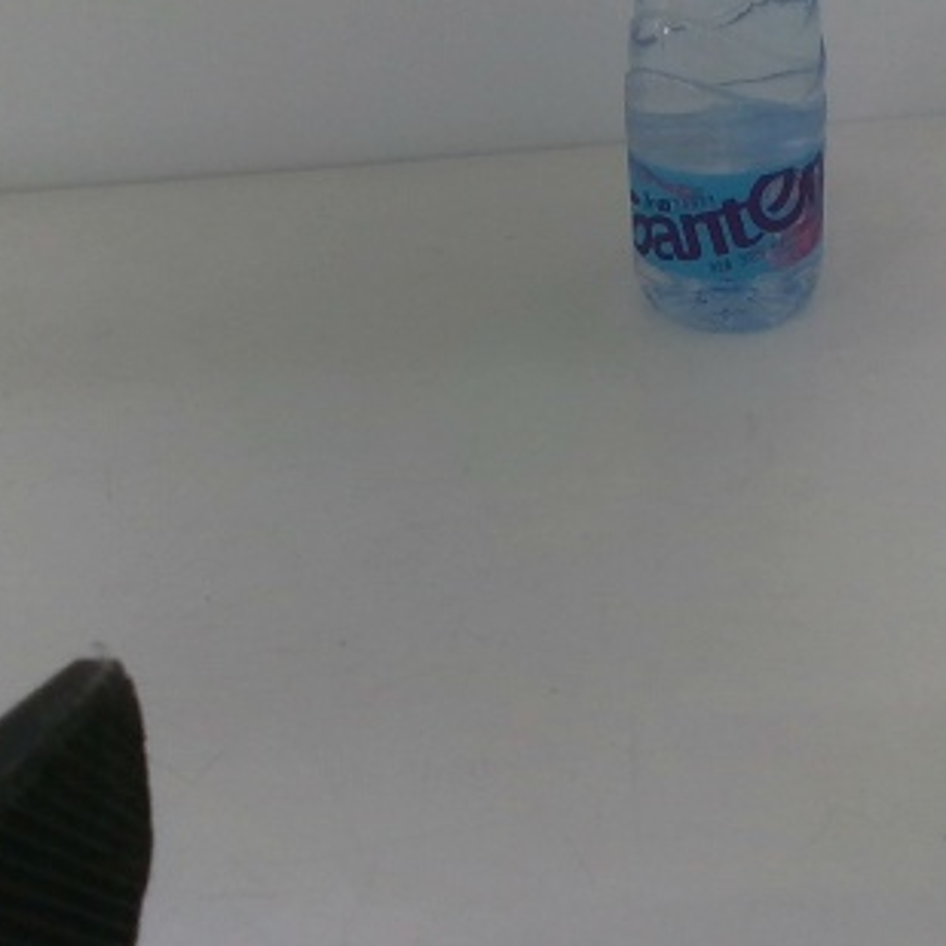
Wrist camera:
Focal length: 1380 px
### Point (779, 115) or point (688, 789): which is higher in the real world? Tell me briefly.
It's point (779, 115).

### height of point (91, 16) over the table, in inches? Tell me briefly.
It's 3.0 inches up.

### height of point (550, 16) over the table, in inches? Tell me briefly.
It's 2.4 inches up.

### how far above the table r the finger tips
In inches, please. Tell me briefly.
The drop is 5.8 inches.

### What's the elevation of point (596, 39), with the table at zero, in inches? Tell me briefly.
It's 1.9 inches up.

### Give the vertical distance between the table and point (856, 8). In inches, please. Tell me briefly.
Its height is 2.0 inches.

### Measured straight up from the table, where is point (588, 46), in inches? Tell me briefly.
It's 1.8 inches up.

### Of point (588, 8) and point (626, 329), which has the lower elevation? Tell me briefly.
Point (626, 329) is lower.

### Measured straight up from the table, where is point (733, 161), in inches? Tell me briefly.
It's 2.5 inches up.

